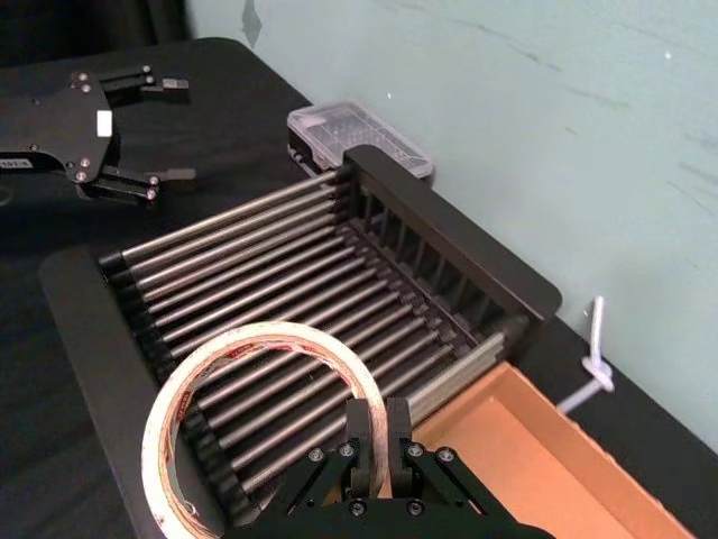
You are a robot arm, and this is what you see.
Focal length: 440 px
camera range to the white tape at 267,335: 194 millimeters
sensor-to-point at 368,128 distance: 468 millimeters
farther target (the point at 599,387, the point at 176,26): the point at 176,26
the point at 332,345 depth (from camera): 188 millimeters
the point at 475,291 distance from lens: 318 millimeters
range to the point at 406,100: 440 millimeters
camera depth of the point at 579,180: 321 millimeters
